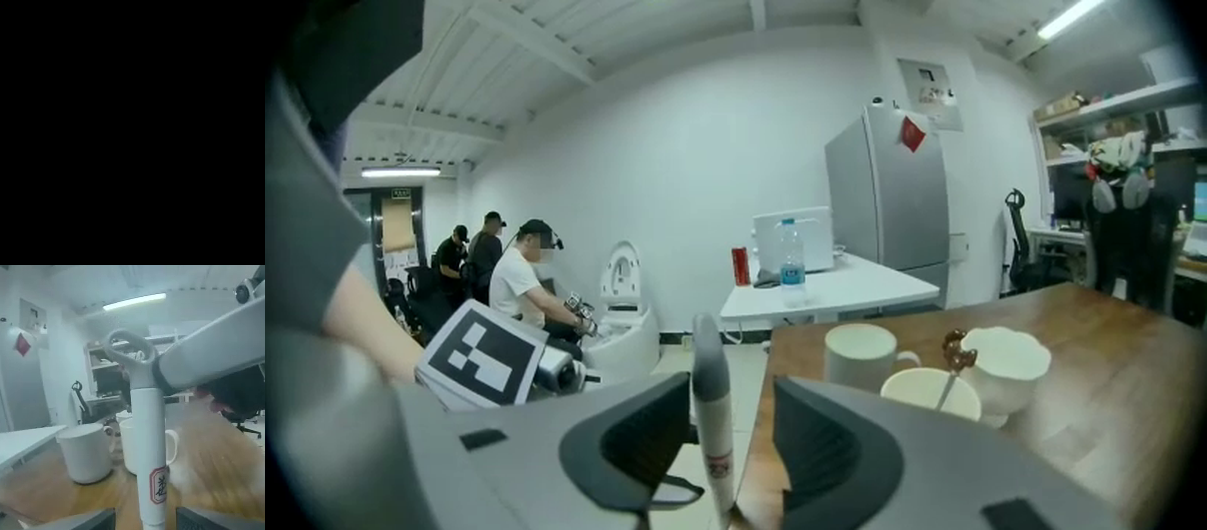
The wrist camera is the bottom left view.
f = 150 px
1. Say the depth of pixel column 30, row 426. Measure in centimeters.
110 centimeters
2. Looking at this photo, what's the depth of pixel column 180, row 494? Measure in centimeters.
18 centimeters
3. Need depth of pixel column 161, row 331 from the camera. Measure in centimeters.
357 centimeters
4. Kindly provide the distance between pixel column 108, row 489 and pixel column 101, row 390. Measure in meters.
3.28 meters
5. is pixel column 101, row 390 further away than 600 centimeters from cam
no
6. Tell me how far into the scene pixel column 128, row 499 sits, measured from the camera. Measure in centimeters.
19 centimeters
